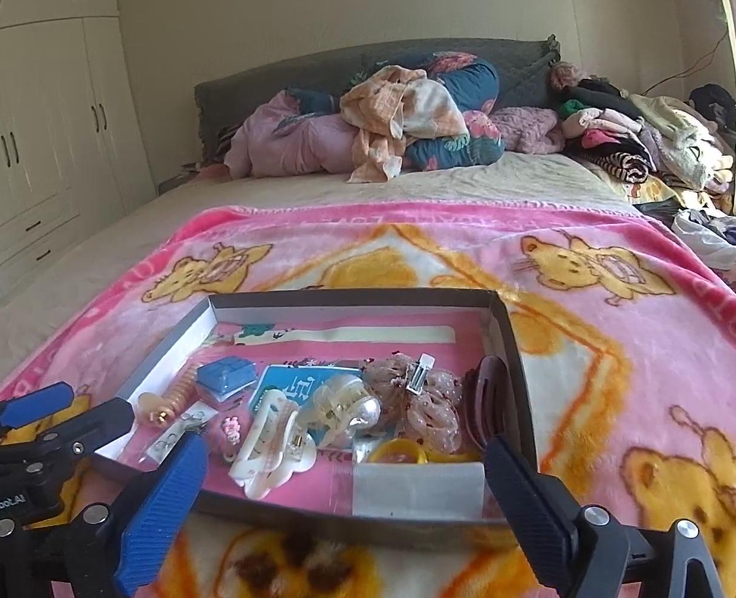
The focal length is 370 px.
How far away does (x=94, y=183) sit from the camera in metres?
1.99

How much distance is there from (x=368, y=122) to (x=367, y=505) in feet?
3.77

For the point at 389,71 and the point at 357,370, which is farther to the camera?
the point at 389,71

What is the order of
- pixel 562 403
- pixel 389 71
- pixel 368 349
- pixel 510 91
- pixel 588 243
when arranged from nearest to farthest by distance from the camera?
pixel 562 403, pixel 368 349, pixel 588 243, pixel 389 71, pixel 510 91

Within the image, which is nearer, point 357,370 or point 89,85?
point 357,370

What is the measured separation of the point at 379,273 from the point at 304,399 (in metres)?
0.23

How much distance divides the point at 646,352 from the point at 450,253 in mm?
290

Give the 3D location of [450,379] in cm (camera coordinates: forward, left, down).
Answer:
(24.4, -5.7, 5.4)

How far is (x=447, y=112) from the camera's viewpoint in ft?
3.40

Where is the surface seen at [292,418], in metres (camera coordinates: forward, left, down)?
(0.212, 0.045, 0.072)

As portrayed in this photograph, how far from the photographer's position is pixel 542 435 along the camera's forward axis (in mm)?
222

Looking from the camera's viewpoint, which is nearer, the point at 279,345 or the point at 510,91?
the point at 279,345

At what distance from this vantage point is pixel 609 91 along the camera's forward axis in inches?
51.51

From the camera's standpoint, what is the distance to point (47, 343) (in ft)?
1.36

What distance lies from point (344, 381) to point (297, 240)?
0.41m

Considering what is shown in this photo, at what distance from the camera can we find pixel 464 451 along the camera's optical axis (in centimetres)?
19.4

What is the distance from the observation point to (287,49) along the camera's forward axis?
1905 mm

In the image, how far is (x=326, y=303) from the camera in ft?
1.20

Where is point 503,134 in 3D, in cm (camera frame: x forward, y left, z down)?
(139.0, -57.8, -70.7)

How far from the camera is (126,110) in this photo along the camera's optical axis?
217.1 cm

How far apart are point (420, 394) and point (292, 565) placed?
129 millimetres

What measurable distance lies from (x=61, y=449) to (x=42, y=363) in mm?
431

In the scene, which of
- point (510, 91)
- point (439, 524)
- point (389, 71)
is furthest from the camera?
point (510, 91)
